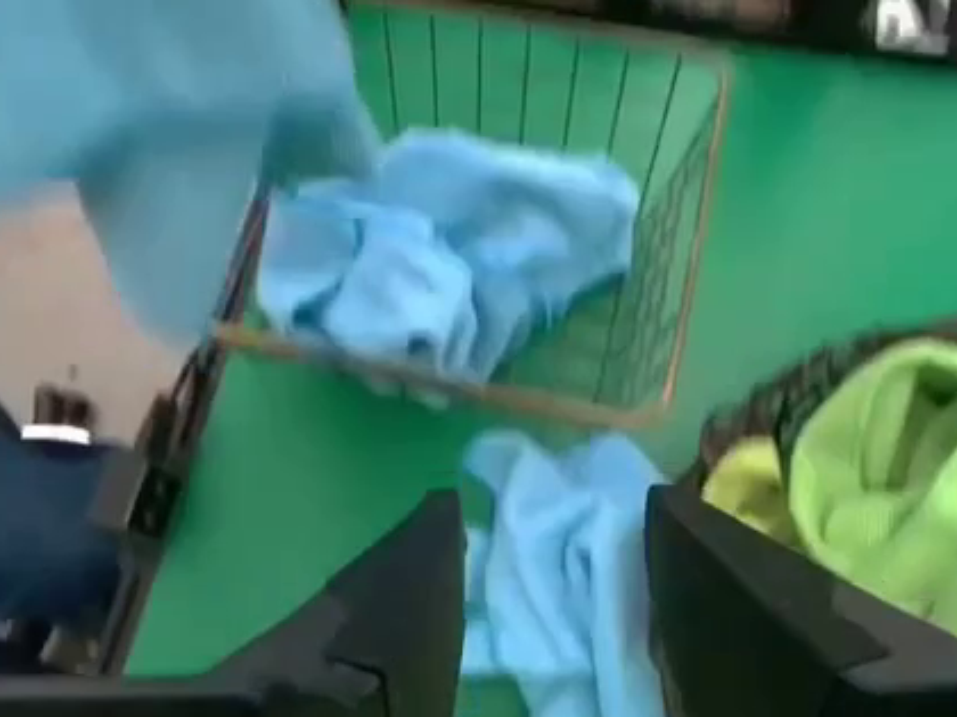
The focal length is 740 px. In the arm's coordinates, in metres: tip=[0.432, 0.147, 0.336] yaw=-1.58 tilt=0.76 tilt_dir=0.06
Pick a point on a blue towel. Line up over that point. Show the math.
Blue towel: at (431, 258)
Going straight down, the gripper lands at: (535, 664)
Gap right in the picture ≈ -0.049 m
Gap up in the picture ≈ 0.196 m
Picture right, in the arm's axes = (cos(yaw), sin(yaw)) = (cos(-1.58), sin(-1.58)) = (-0.009, -1.000)
Picture up, in the arm's axes = (-sin(yaw), cos(yaw)) = (1.000, -0.009)
Move = gap right * picture right + gap up * picture up = -0.049 * (-0.009, -1.000) + 0.196 * (1.000, -0.009) = (0.196, 0.047) m
New position = tip + move = (0.432, 0.147) + (0.196, 0.047) = (0.628, 0.194) m
Distance to move = sqrt(0.196^2 + 0.047^2) = 0.202 m
Lined up to begin with (within 0.02 m)? 0.202 >= 0.02, so no
